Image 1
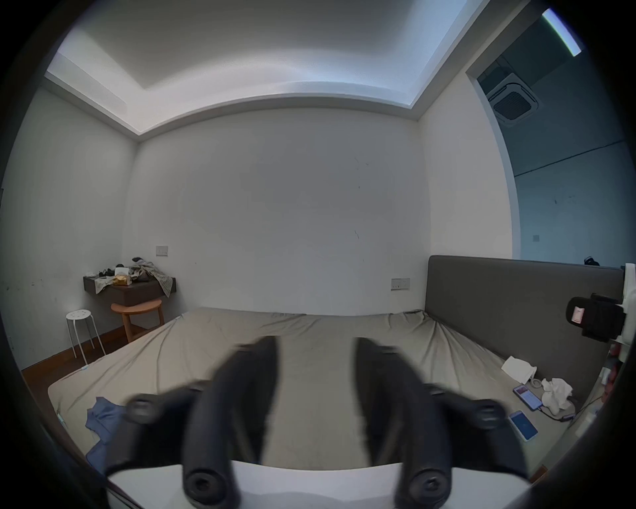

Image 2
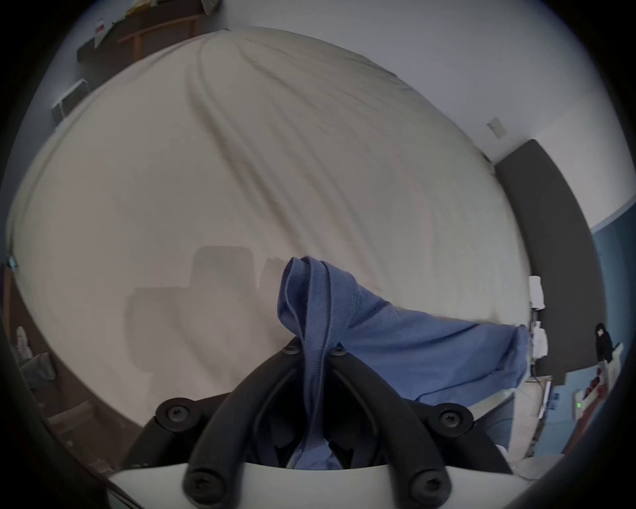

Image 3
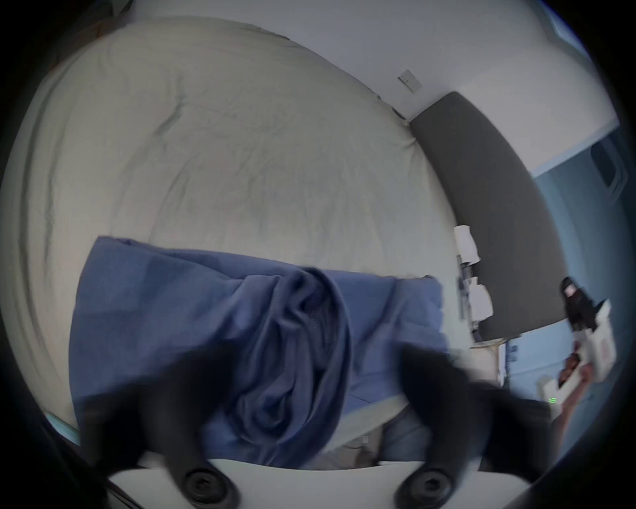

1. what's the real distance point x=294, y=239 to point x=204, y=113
~0.20 metres
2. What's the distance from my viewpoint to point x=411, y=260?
~0.33 metres
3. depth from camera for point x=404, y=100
~0.96 metres
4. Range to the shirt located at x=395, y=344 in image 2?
~0.17 metres
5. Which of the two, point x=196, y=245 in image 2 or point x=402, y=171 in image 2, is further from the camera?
point x=402, y=171 in image 2
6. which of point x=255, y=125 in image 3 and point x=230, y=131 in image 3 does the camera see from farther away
point x=255, y=125 in image 3
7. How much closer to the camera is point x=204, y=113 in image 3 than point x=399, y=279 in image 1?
1.30 metres
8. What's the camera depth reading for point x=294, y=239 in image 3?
~0.19 metres
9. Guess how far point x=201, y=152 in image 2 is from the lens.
~0.16 metres
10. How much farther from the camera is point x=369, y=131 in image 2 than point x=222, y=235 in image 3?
0.14 metres
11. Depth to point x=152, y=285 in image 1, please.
~1.13 metres
